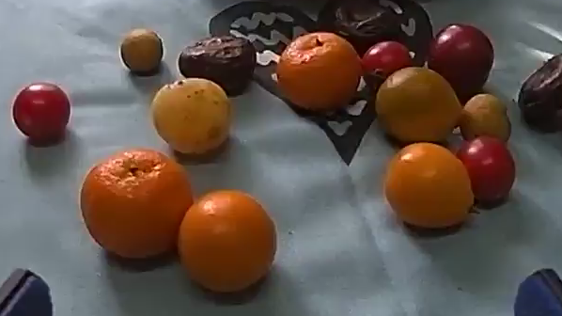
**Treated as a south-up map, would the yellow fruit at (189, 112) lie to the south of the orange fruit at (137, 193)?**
Yes.

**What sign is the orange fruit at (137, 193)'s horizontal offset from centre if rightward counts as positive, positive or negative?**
Negative.

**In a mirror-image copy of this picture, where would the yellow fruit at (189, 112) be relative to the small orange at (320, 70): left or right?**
Right.

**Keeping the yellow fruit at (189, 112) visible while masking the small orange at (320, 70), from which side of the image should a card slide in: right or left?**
Right.

